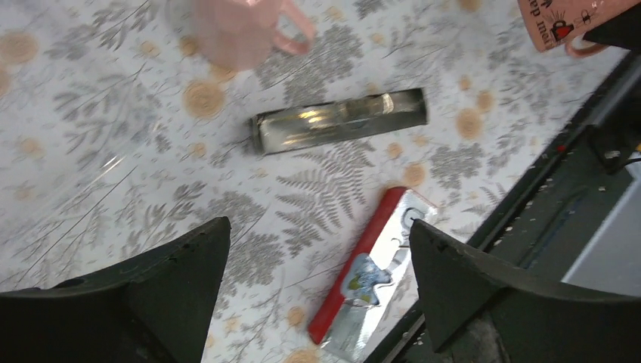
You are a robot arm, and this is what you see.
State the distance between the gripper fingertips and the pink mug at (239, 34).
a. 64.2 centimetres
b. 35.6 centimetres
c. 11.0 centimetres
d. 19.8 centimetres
d.
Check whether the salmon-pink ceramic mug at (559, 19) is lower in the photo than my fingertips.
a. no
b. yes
a.
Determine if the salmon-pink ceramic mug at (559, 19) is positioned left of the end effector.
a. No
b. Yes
a.
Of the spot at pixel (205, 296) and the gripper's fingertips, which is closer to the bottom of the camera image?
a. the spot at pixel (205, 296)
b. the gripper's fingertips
a.
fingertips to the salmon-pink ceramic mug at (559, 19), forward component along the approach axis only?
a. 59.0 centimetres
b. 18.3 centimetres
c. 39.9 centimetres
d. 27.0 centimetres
b.
